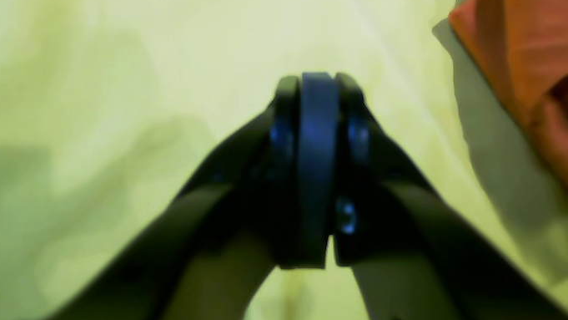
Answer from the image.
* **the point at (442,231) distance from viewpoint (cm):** 7.0
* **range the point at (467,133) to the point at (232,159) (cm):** 18.0
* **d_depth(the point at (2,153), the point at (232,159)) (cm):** 7.9
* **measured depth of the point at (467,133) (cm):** 23.6
